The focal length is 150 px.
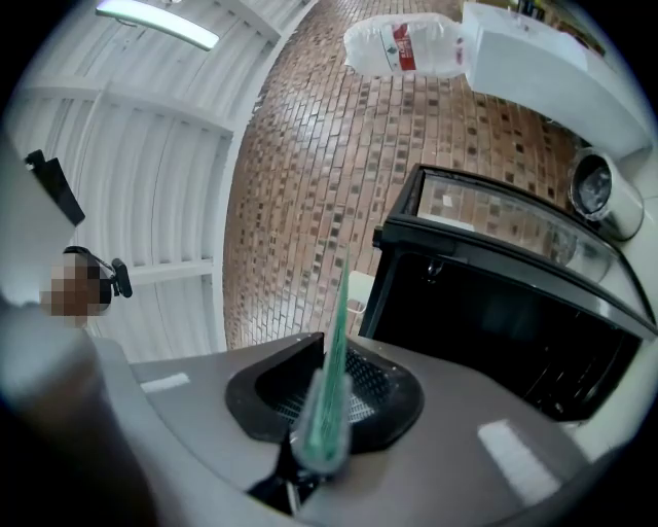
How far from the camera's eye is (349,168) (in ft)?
2.253

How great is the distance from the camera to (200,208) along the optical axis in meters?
1.345

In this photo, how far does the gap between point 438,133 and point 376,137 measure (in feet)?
0.918

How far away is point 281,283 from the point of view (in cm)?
96.4

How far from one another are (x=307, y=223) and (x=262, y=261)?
455 mm

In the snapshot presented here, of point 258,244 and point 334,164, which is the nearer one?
point 334,164

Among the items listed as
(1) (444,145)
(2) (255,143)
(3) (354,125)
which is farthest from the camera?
(2) (255,143)

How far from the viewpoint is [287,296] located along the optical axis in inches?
37.33

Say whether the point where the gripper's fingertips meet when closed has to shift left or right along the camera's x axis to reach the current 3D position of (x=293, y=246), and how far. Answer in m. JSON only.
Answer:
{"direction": "left", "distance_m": 0.202}

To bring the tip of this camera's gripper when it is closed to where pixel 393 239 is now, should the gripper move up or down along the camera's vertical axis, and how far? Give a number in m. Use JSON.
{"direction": "up", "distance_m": 0.084}

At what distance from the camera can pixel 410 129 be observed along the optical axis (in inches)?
20.77

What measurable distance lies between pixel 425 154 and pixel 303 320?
3.466ft

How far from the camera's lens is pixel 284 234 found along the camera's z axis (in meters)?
0.914

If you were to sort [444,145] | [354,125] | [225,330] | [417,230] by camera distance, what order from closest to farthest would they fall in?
[417,230], [444,145], [354,125], [225,330]

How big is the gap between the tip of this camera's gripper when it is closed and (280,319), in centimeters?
102.6

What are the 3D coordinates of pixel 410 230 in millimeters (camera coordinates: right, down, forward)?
(113, -41, 200)

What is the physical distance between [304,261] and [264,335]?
2.456 ft

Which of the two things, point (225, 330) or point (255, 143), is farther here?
point (225, 330)

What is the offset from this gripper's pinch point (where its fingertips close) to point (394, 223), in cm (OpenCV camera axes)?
(9.9, -10.4, 10.3)

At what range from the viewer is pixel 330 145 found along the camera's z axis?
718 mm

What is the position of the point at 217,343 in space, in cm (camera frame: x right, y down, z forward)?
(-154.8, 115.4, 172.6)

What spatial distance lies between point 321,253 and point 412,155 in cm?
62.8

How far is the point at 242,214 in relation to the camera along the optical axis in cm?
111.5

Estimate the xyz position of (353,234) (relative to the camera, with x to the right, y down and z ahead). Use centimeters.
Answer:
(11.0, -11.9, 71.2)

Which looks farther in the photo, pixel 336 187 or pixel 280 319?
pixel 280 319

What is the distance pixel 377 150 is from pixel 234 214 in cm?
116.8

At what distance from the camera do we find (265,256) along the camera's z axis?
1.012 m
